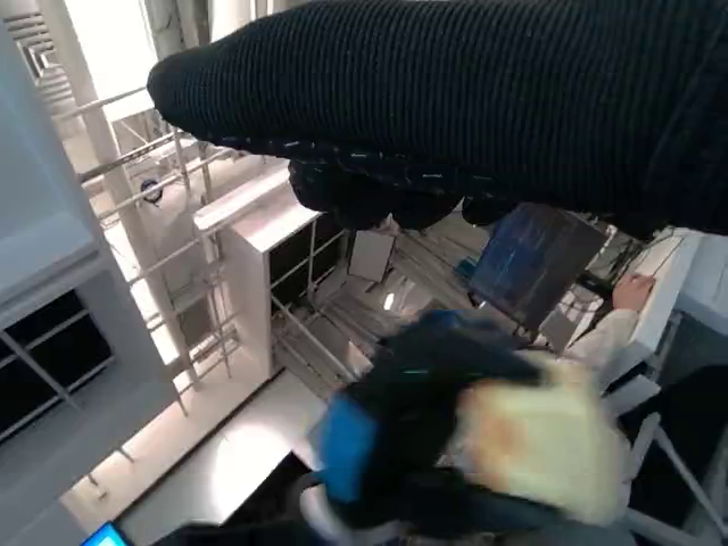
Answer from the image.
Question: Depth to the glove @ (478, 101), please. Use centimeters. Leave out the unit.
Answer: 6.6

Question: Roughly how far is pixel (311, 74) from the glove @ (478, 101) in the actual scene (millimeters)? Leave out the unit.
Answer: 27

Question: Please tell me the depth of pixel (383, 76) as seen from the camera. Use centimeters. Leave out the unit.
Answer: 6.9

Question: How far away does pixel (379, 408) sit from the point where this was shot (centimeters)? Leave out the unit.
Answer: 14.9

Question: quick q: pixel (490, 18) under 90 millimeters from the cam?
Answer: yes

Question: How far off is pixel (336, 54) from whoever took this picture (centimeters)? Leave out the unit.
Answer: 7.1

